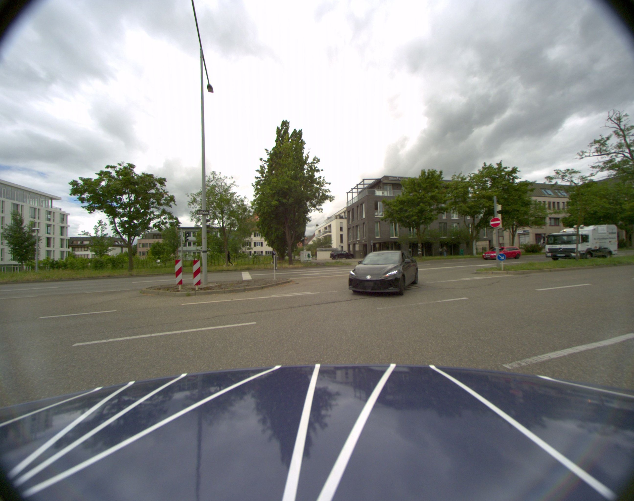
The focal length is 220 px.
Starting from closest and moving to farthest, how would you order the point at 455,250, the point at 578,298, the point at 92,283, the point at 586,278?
1. the point at 578,298
2. the point at 586,278
3. the point at 92,283
4. the point at 455,250

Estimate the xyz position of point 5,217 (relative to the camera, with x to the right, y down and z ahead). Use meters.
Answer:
(-69.01, -7.82, 49.04)

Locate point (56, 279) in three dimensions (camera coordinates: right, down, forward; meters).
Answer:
(-17.43, 1.74, 14.80)

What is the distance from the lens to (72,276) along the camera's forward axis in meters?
15.8

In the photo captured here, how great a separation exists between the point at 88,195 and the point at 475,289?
23.4 m

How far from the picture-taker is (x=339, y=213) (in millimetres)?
59987

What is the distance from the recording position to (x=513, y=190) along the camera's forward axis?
26.3m

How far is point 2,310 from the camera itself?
7311 mm

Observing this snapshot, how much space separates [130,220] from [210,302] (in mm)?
14361

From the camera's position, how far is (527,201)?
2591cm

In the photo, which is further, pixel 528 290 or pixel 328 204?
pixel 328 204

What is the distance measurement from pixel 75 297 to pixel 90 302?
2.23 metres

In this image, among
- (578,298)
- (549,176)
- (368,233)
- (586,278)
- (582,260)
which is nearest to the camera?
(578,298)

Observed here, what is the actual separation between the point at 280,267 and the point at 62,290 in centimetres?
1308

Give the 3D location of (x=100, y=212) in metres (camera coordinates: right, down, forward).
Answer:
(-15.86, -2.93, 16.21)

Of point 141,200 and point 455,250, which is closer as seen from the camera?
point 141,200

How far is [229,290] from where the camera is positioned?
9.24m

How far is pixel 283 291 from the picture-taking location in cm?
948

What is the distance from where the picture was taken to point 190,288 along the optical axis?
10093 mm

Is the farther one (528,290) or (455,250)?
(455,250)

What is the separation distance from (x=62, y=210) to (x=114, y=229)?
7439cm

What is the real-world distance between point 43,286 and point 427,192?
102 feet

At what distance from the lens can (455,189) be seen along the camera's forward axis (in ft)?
98.5
